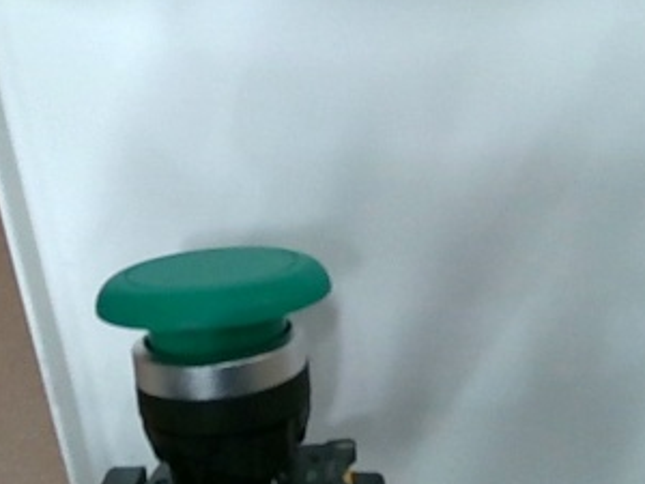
depth to pixel (x=585, y=332): 198 millimeters.
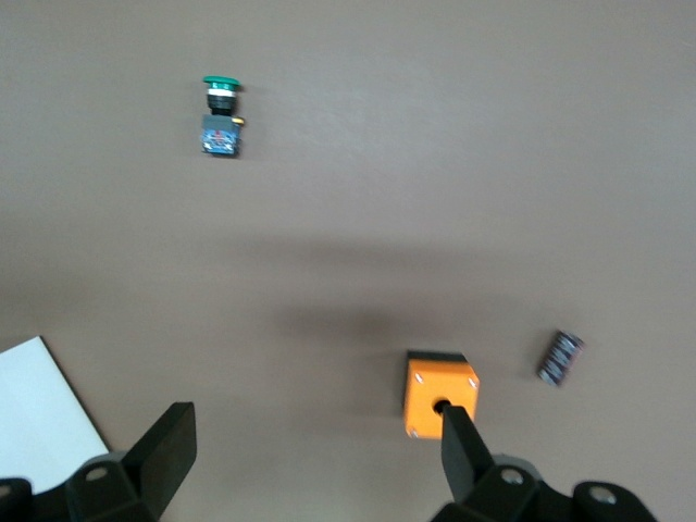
depth to pixel (x=626, y=36): 443 millimeters.
